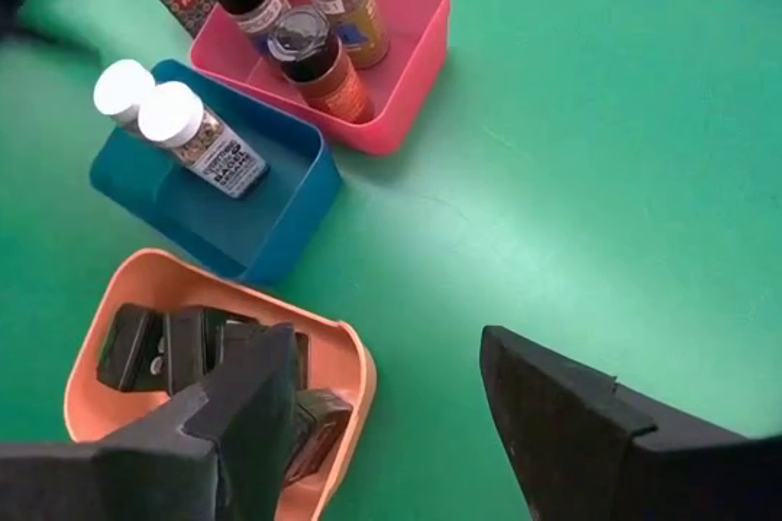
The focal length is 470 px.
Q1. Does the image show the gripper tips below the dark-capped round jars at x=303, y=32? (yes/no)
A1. Yes.

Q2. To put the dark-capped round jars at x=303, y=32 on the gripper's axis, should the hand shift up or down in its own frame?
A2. To aim directly at the dark-capped round jars at x=303, y=32, the end effector must shift, in its own frame, up.

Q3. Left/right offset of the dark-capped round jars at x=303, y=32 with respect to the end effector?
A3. 3.9 cm left to line up with the dark-capped round jars at x=303, y=32.

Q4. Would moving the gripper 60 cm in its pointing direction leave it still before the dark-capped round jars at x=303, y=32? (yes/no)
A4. no

